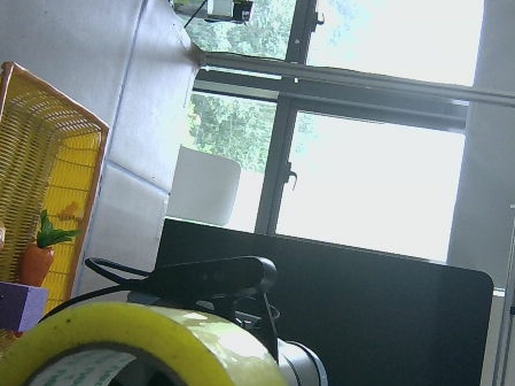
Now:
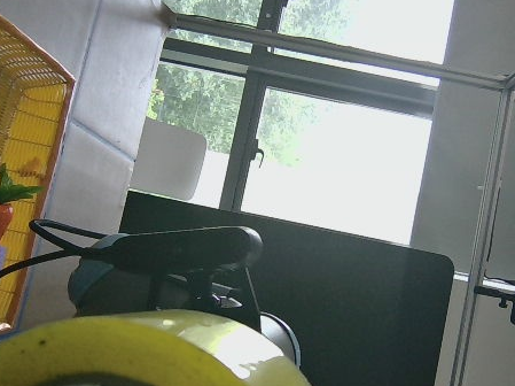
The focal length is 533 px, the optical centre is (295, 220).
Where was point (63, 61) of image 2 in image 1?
[98, 109]
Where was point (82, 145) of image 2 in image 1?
[118, 184]
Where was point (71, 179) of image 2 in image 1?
[109, 217]
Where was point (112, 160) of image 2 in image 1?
[148, 195]
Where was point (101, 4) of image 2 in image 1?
[133, 51]
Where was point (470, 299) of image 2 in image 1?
[507, 319]
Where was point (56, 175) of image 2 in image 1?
[94, 215]
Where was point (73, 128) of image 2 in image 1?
[110, 169]
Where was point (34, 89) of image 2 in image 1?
[72, 138]
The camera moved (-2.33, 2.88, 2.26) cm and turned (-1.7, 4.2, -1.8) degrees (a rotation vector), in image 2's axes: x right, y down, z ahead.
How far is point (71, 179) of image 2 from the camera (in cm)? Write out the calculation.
In image 1: (109, 217)
Lens distortion: small
With the camera's turn undone = (109, 217) rotated by (1.7, -4.2, 1.8) degrees = (64, 194)
Parallax in y = 194 - 179 = 15 px
Pixels from centre = 194 - 220 = -26 px
Depth = (focal length · move down - pixels from centre · move ahead) / parallax = (533 · 2.88 - (-26) · 2.26) / 15 = (1535.04 - (-58.76)) / 15 = 1593.8 / 15 = 106.3 cm
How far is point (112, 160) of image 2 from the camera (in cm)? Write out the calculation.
In image 1: (148, 195)
Lens distortion: small
With the camera's turn undone = (148, 195) rotated by (1.7, -4.2, 1.8) degrees = (106, 173)
Parallax in y = 173 - 160 = 13 px
Pixels from centre = 173 - 220 = -47 px
Depth = (focal length · move down - pixels from centre · move ahead) / parallax = (533 · 2.88 - (-47) · 2.26) / 13 = (1535.04 - (-106.22)) / 13 = 1641.26 / 13 = 126.3 cm
